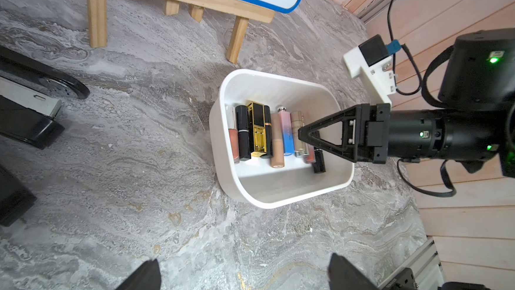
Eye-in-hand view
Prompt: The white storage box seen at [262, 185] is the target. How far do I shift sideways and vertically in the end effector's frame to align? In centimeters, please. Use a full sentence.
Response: The gripper should go 2.7 centimeters to the right and 8.8 centimeters down.

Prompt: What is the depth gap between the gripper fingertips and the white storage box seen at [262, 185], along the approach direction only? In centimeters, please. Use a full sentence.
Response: The remaining forward travel before the fingers are even with the white storage box seen at [262, 185] is 18.5 centimeters.

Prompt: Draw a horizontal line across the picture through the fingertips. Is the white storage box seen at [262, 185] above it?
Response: Yes.

